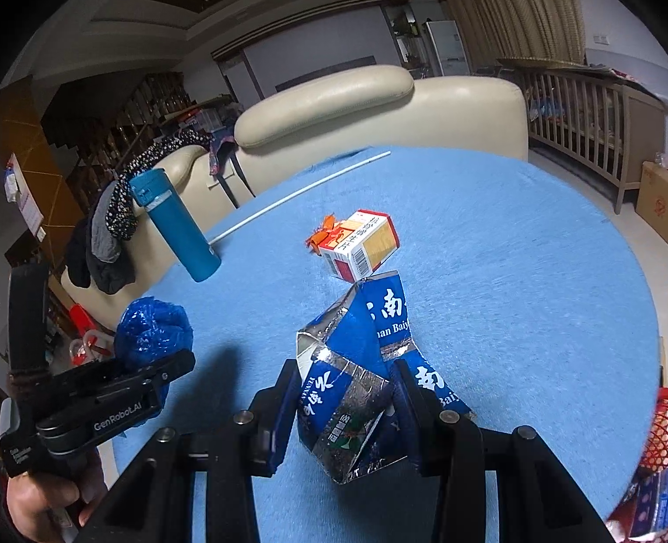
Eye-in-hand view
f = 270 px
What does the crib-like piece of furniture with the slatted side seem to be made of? It seems to be made of wood.
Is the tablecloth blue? Yes, the tablecloth is blue.
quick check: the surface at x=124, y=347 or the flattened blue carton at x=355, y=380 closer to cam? the flattened blue carton at x=355, y=380
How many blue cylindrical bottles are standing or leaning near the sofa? There is one blue cylindrical bottle.
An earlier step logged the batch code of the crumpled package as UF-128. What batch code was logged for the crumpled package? UF-128
